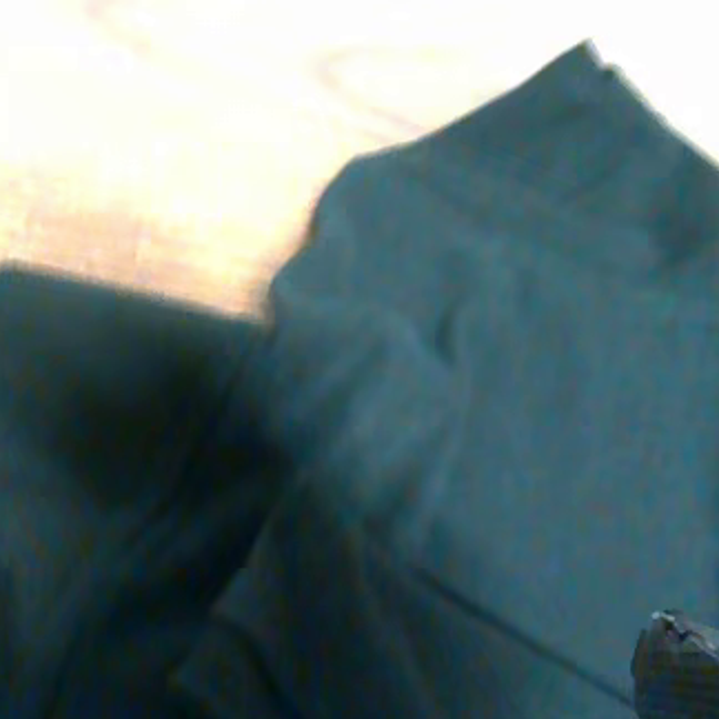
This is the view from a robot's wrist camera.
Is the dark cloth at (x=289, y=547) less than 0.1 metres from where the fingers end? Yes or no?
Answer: yes
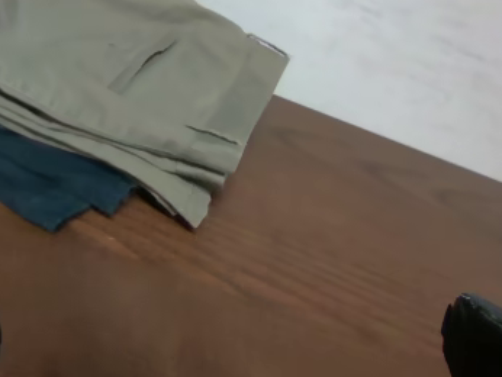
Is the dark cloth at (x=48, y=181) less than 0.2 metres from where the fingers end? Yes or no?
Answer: no
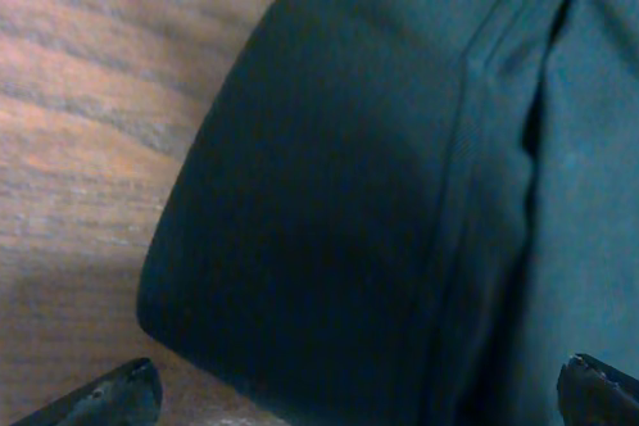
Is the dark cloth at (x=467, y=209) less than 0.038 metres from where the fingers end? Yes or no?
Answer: no
